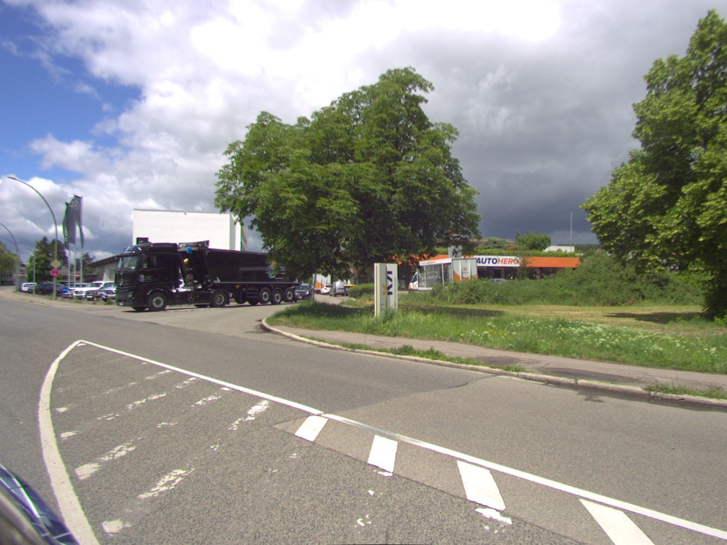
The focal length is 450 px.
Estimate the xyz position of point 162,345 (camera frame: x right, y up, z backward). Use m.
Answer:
(-4.88, -1.74, -11.32)

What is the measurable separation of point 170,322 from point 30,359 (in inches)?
413

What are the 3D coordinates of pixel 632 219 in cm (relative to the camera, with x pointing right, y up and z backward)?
(1076, 208, -1765)

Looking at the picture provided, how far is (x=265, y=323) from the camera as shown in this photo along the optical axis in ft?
60.1

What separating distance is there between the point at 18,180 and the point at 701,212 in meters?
47.6

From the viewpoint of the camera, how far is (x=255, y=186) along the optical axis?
17826 millimetres

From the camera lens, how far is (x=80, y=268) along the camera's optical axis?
41662mm

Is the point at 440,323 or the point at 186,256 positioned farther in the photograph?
the point at 186,256

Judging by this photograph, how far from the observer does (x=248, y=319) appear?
21.5 metres

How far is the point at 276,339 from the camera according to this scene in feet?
43.0

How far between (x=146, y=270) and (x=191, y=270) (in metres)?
3.07

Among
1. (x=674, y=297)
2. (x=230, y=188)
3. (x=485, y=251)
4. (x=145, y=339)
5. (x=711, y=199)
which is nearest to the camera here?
(x=145, y=339)

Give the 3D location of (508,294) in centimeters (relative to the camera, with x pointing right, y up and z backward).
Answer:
(1016, -151, -3127)

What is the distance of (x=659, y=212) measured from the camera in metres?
17.2

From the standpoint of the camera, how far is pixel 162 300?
25718 millimetres

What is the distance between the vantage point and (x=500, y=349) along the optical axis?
33.6 feet

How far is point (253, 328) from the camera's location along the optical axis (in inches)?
664

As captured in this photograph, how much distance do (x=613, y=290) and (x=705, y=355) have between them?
999 inches

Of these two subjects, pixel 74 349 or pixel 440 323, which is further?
pixel 440 323

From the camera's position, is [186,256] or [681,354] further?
[186,256]

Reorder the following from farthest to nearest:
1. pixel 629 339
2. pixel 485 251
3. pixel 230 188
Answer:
1. pixel 485 251
2. pixel 230 188
3. pixel 629 339

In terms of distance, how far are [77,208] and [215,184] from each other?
100 ft

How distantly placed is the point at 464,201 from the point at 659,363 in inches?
541
